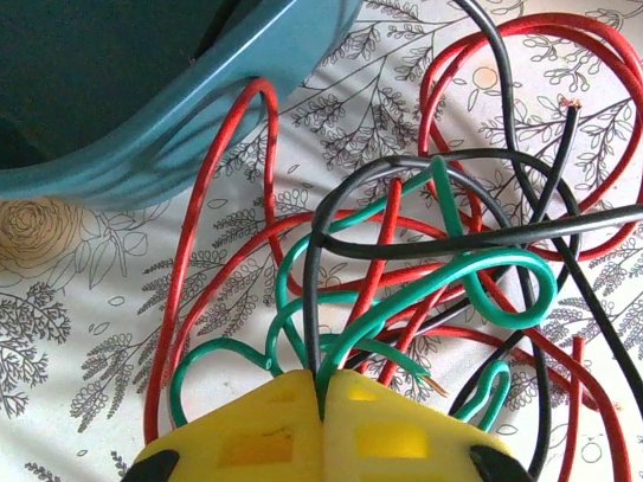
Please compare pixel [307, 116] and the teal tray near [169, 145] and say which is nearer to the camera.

The teal tray near [169, 145]

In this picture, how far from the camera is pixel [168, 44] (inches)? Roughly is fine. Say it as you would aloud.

Seven inches

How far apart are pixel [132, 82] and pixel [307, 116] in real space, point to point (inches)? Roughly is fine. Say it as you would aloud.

Three inches

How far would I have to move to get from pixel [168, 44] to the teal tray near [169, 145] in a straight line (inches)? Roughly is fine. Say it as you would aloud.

Three inches

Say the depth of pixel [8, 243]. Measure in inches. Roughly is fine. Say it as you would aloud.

Six inches

